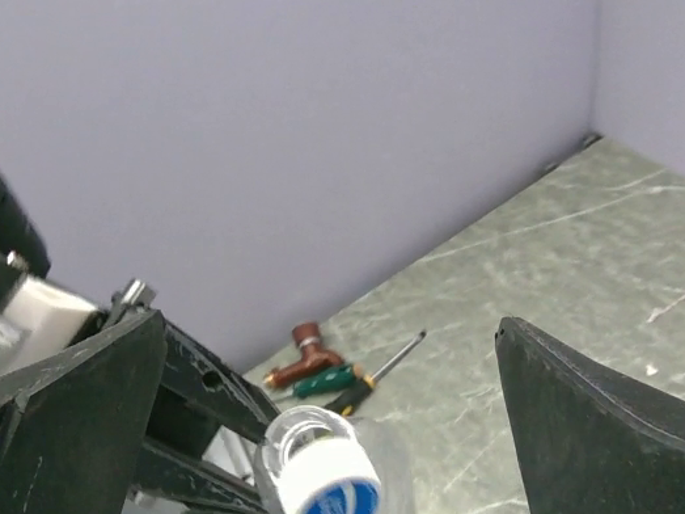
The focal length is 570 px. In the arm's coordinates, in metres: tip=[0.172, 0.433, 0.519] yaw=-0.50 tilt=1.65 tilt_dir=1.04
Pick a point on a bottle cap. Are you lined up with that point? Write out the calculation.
Bottle cap: at (329, 485)
Going straight down, the gripper lands: below the picture
Error right in the picture ≈ -0.019 m
Error up in the picture ≈ -0.017 m (measured parallel to the ground, though from here the point appears above the landing spot)
Picture right, in the arm's axes = (cos(yaw), sin(yaw)) = (cos(-0.50), sin(-0.50)) = (0.878, -0.479)
Picture up, in the arm's axes = (-sin(yaw), cos(yaw)) = (0.479, 0.878)
Move = error right × picture right + error up × picture up = -0.019 × (0.878, -0.479) + (-0.017) × (0.479, 0.878) = (-0.025, -0.006) m
Target = tip + move = (0.172, 0.433) + (-0.025, -0.006) = (0.147, 0.427) m
Distance to move = √((-0.025)² + (-0.006)²) = 0.026 m
Lined up (within 0.02 m)? 0.026 ≥ 0.02, so no
